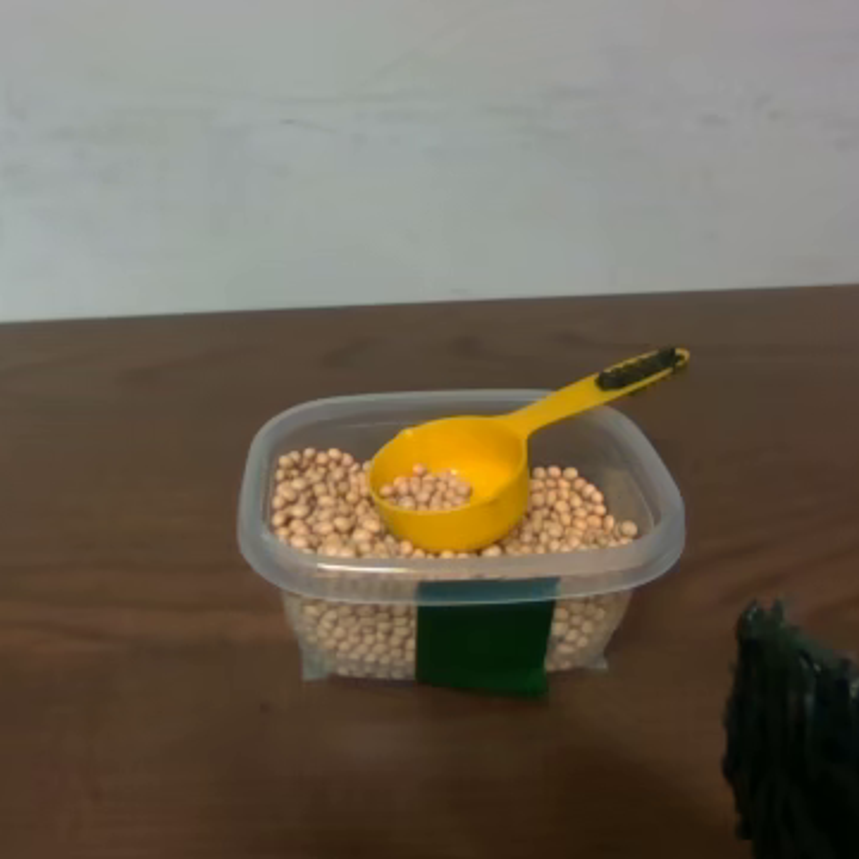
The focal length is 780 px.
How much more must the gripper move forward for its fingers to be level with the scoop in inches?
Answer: 8.2 in.
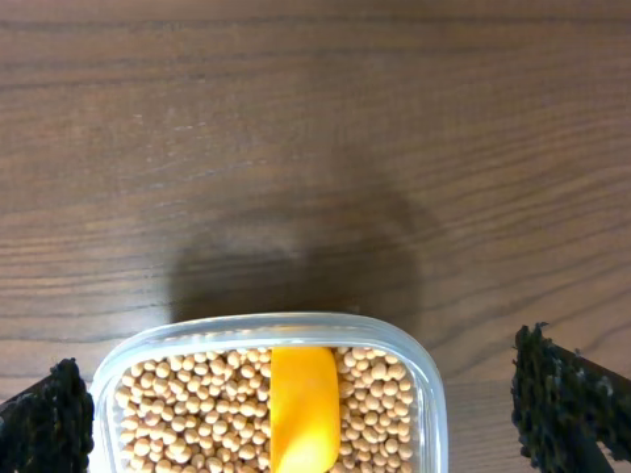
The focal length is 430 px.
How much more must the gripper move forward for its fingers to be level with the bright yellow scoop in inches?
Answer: 2.8 in.
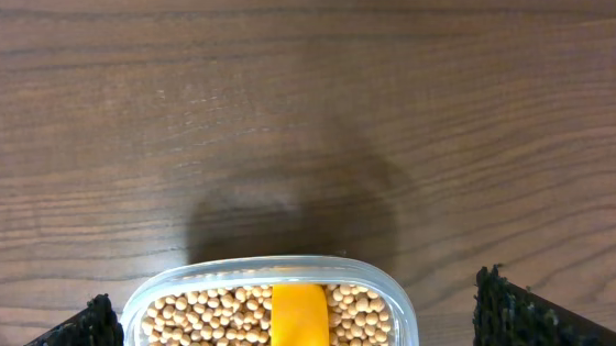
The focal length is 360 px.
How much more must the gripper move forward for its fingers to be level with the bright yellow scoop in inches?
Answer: 2.8 in.
